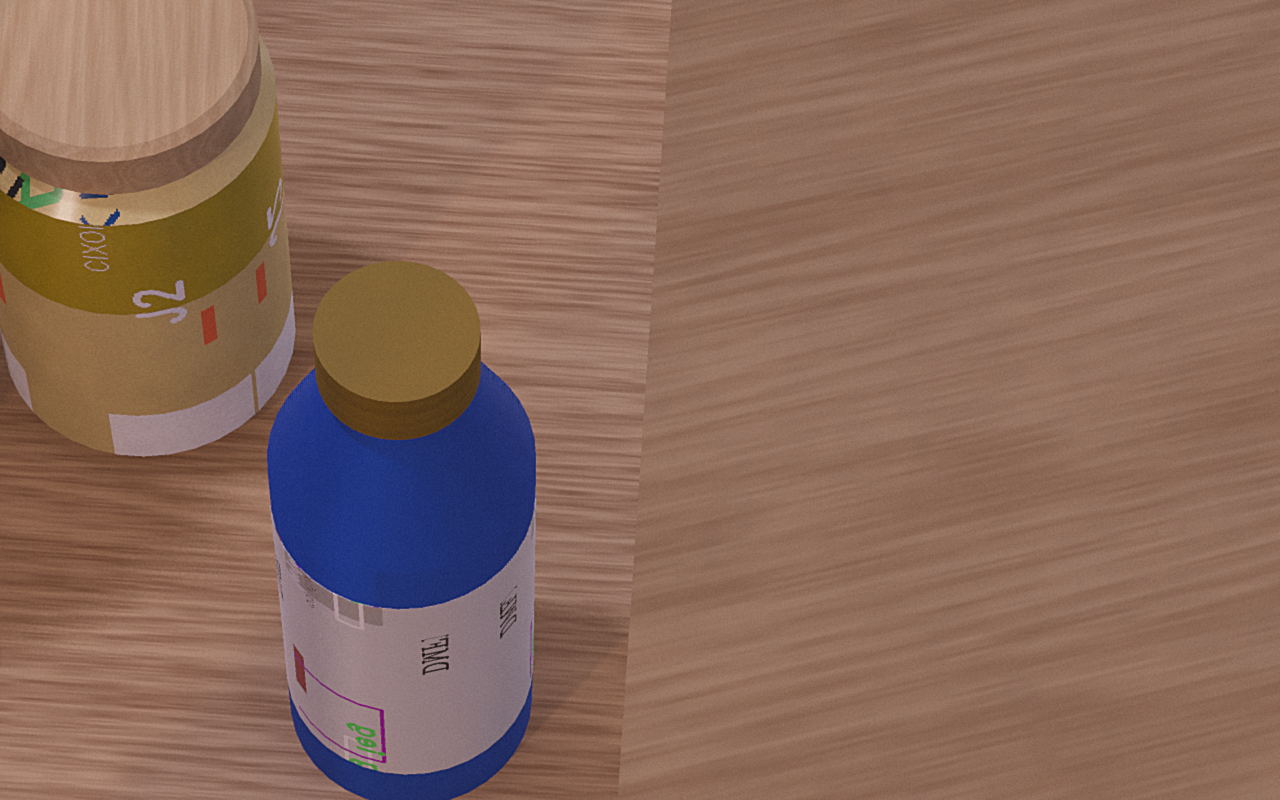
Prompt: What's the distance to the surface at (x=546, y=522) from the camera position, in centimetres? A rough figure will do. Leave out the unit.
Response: 84

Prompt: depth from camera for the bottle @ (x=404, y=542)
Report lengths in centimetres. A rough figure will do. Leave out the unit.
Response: 72

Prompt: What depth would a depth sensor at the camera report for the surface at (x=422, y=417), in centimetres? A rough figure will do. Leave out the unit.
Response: 70

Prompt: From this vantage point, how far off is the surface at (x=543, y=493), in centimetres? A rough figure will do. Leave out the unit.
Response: 85

